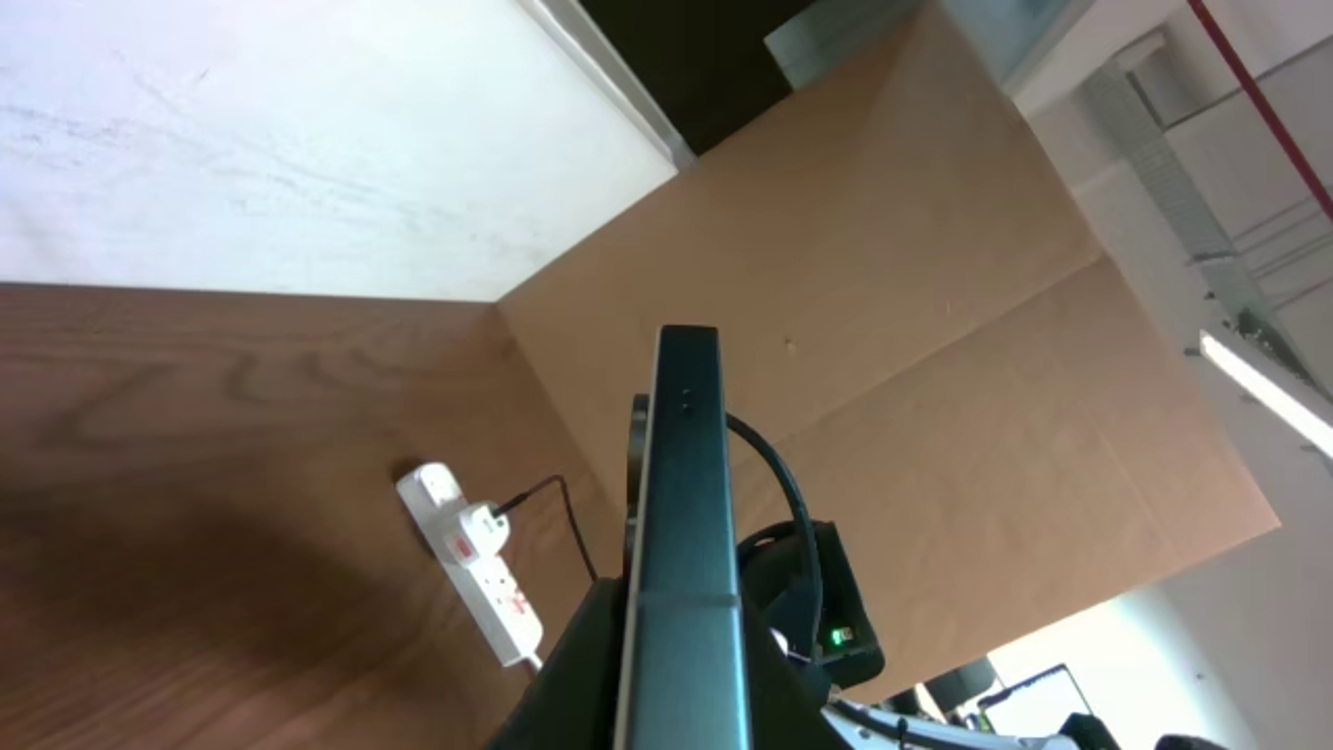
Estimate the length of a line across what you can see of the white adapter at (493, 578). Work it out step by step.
Physical size ≈ 20.7 cm
Edge pixels: (426, 463), (535, 648)
Size in pixels = √((535 - 426)² + (648 - 463)²) = 215 px
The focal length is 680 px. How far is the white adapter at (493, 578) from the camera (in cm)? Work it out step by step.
Distance = focal length · physical size / size in pixels = 680 · 20.7 / 215 = 65.5 cm
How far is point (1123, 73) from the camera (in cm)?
291.6
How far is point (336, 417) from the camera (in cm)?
61.9
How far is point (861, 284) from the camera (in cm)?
92.3
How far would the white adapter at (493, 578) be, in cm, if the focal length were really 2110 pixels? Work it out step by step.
Distance = focal length · physical size / size in pixels = 2110 · 20.7 / 215 = 203.1 cm
